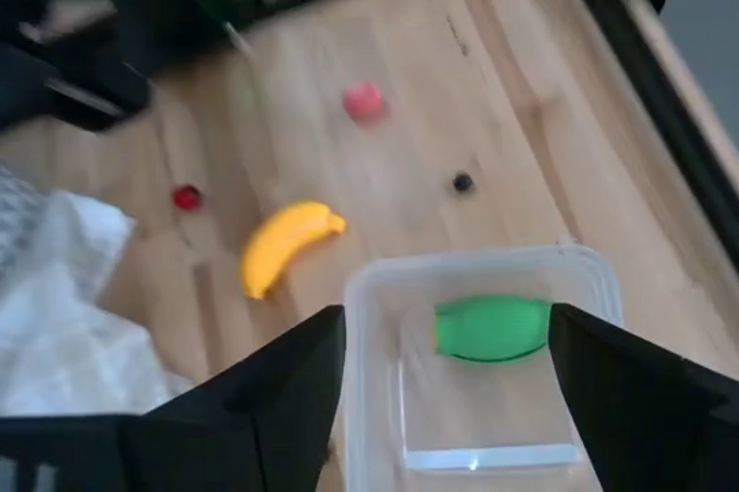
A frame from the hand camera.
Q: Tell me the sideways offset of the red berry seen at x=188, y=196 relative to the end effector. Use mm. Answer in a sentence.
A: My estimate is 206 mm left.
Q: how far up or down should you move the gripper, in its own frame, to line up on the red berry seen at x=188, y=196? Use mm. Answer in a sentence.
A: It's 39 mm down.
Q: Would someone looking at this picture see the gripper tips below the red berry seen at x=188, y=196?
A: Yes.
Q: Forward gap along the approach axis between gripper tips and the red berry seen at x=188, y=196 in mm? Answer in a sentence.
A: The red berry seen at x=188, y=196 is 281 mm ahead.
